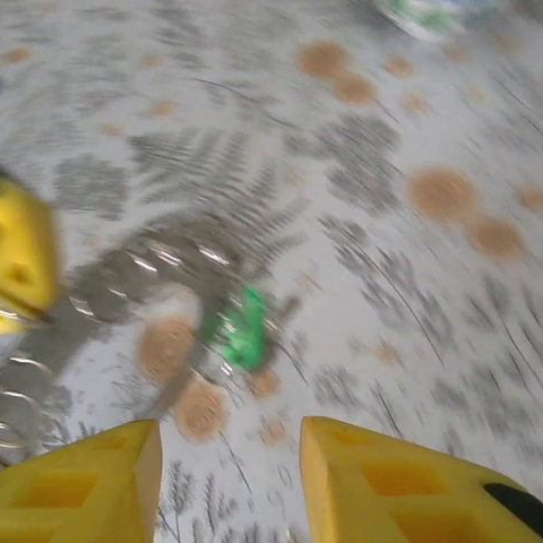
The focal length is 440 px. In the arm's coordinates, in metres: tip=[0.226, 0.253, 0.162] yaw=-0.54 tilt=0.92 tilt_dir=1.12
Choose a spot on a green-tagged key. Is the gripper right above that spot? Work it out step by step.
Green-tagged key: at (246, 326)
Spot straight below the gripper: (264, 474)
Gap right in the image ~ -0.006 m
Gap up in the image ~ 0.077 m
Image right, in the arm's axes = (cos(yaw), sin(yaw)) = (cos(-0.54), sin(-0.54)) = (0.858, -0.514)
Image up, in the arm's axes = (-sin(yaw), cos(yaw)) = (0.514, 0.858)
Move = gap right * image right + gap up * image up = -0.006 * (0.858, -0.514) + 0.077 * (0.514, 0.858) = (0.034, 0.069) m
Target = tip + move = (0.226, 0.253) + (0.034, 0.069) = (0.260, 0.322) m
Distance to move = sqrt(0.034**2 + 0.069**2) = 0.077 m
Lined up (within 0.02 m)? 0.077 >= 0.02, so no
